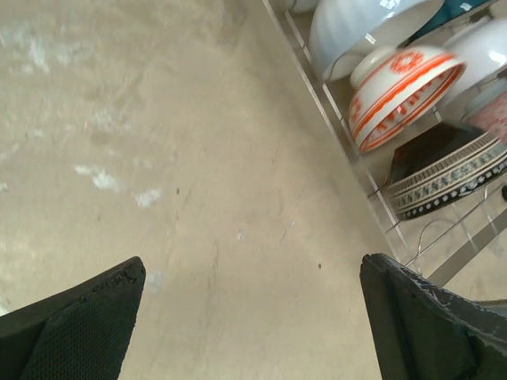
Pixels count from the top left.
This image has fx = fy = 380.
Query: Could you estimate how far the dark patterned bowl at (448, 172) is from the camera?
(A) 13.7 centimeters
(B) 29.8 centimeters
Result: (B) 29.8 centimeters
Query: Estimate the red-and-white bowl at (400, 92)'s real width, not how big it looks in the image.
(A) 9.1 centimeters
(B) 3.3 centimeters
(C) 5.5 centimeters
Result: (A) 9.1 centimeters
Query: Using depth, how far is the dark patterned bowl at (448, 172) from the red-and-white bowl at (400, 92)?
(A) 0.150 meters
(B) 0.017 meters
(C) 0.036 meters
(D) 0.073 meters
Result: (D) 0.073 meters
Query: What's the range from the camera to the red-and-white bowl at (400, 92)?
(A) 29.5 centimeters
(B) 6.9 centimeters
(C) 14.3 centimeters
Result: (A) 29.5 centimeters
